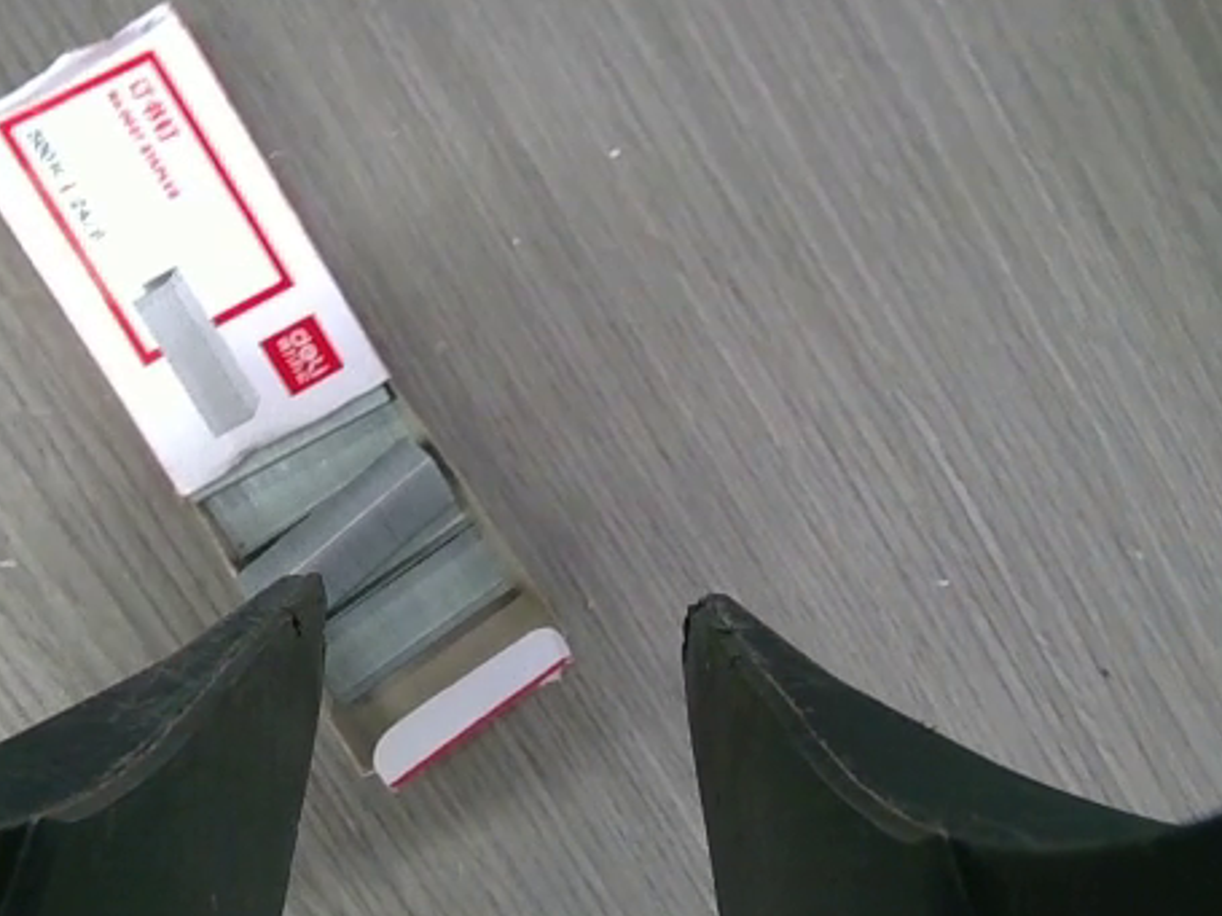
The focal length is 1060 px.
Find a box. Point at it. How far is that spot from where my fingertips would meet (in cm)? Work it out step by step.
Where the fingertips would meet: pixel (500, 607), depth: about 14.9 cm
Box: pixel (119, 165), depth: about 16.1 cm
Forward = object depth - fingertip depth = 16.1 - 14.9 = 1.2 cm
Right of the fingertips: about -5.9 cm
Down from the fingertips: about -6.6 cm
Straight-line distance = sqrt(forward^2 + right^2 + down^2) = sqrt(1.2^2 + (-5.9)^2 + (-6.6)^2) = 8.9 cm
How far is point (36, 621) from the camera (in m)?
0.17
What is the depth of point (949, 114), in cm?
21.3
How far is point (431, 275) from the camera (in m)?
0.18
